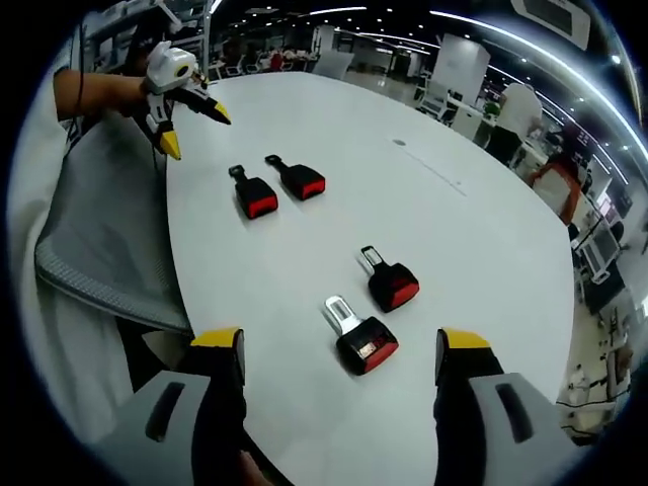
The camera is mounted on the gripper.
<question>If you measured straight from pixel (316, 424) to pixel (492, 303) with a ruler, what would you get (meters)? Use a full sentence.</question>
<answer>Taking depth into account, pixel (316, 424) and pixel (492, 303) are 0.325 m apart.</answer>
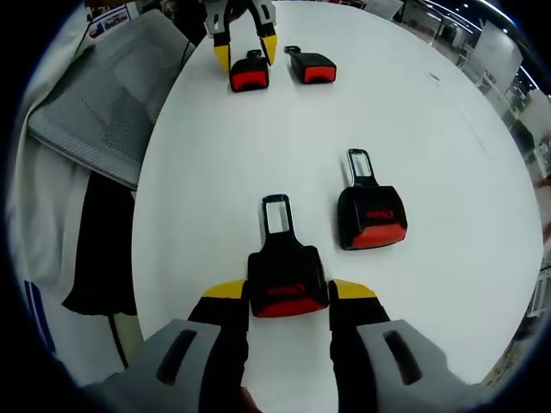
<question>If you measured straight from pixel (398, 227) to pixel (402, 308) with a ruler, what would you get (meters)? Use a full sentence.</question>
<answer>Taking depth into account, pixel (398, 227) and pixel (402, 308) are 0.076 m apart.</answer>
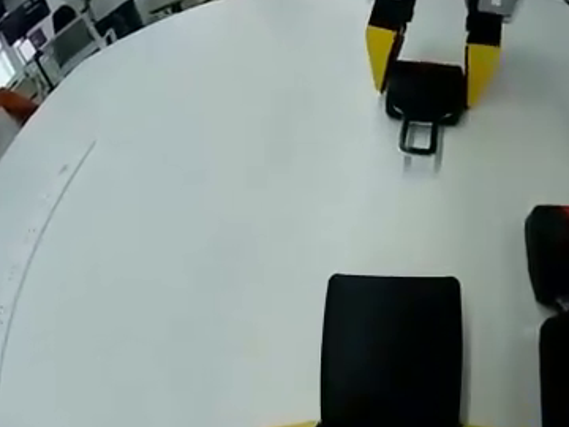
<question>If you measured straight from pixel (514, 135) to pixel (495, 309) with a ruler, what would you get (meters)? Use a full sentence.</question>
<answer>Taking depth into account, pixel (514, 135) and pixel (495, 309) are 0.121 m apart.</answer>
